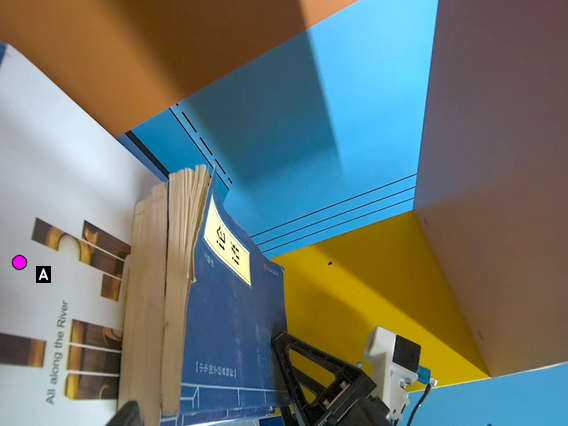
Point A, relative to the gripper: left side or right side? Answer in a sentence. Measured against the claw, point A lies left.
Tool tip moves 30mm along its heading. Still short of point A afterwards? Yes.
